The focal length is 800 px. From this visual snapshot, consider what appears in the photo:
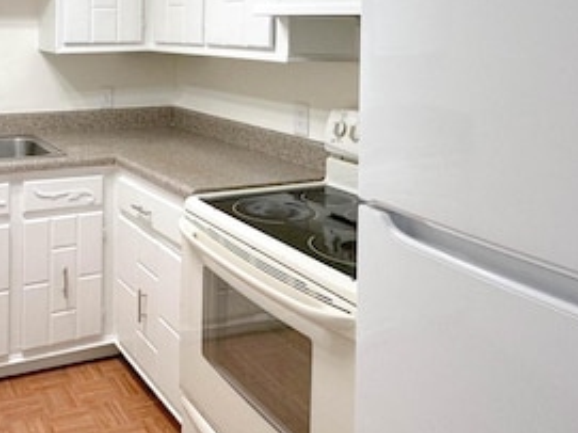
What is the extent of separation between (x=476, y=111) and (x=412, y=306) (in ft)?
1.05

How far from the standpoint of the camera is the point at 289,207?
236 cm

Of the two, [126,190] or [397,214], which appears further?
[126,190]

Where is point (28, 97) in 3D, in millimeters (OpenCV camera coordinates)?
(-1286, -590, 3831)

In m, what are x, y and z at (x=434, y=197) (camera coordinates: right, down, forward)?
(0.21, -0.03, 1.17)

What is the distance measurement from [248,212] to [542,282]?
1.35 metres

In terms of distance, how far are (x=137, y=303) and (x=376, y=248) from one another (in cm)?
196

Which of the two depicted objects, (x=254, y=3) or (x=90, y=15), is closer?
(x=254, y=3)

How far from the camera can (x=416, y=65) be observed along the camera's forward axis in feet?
3.90

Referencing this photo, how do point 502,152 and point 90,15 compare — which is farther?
point 90,15

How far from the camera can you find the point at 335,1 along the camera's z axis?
2154 mm

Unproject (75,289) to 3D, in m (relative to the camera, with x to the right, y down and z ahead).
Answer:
(-0.90, 0.30, 3.31)

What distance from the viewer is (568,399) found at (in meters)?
0.96

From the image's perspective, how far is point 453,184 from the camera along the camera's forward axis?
3.72ft

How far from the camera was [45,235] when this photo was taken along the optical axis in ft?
10.5

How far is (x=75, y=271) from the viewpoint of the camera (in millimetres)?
3296

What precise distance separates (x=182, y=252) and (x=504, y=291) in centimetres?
174

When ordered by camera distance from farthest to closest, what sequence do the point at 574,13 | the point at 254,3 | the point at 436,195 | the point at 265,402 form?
the point at 254,3, the point at 265,402, the point at 436,195, the point at 574,13

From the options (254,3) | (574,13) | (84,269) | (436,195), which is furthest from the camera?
(84,269)

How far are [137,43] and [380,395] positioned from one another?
110 inches

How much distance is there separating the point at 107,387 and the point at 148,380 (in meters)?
0.26

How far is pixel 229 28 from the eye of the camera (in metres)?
2.94

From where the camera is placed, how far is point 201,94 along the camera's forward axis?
3985 mm
